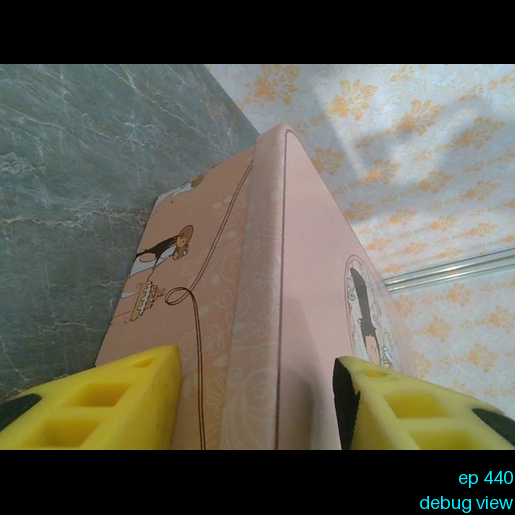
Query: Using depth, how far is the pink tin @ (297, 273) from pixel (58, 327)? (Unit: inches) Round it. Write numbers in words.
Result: four inches
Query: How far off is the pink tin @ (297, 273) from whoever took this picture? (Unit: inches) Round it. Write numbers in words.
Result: four inches
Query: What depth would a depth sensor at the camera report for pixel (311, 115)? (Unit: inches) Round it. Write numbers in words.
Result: fifteen inches
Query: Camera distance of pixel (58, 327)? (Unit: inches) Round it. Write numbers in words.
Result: five inches
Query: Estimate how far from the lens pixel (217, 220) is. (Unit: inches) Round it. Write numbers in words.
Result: five inches
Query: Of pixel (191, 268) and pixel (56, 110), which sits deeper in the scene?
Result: pixel (56, 110)
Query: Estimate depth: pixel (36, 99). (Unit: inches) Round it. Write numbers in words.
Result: five inches
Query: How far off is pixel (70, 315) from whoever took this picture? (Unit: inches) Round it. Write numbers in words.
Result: five inches
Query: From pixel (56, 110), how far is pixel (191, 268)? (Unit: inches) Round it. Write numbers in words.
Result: four inches
